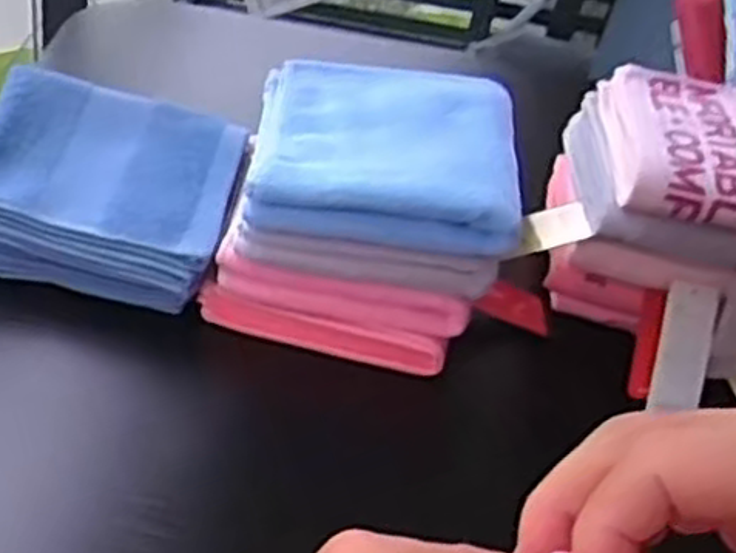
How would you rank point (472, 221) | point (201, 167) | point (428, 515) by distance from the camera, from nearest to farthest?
point (472, 221) < point (201, 167) < point (428, 515)

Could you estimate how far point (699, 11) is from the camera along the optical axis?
0.917m

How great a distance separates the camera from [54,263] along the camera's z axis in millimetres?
651

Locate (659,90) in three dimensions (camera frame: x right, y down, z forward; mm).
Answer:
(194, -126, 739)

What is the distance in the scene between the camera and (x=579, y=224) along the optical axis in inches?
27.23

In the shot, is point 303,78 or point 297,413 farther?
point 297,413

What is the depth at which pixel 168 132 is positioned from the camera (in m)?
0.710

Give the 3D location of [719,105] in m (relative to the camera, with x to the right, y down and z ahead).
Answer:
(0.228, -0.112, 0.724)

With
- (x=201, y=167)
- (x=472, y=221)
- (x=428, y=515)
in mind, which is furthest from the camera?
(x=428, y=515)

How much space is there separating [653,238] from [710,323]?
0.259 ft

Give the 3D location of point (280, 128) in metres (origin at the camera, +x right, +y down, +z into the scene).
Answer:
(-0.060, -0.098, 0.675)

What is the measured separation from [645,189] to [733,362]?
15.4cm

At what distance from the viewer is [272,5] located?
2.360m

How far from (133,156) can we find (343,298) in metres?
0.180

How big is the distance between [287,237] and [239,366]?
236 millimetres

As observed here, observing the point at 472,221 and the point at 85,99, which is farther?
the point at 85,99

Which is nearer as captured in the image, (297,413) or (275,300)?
(275,300)

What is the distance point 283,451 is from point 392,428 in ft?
0.387

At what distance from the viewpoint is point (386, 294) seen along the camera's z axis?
25.98 inches

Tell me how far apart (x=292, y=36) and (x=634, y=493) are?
2052mm

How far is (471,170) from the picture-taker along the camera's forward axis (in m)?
0.626

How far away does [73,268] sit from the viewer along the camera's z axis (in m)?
0.651

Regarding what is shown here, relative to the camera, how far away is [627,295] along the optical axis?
719mm
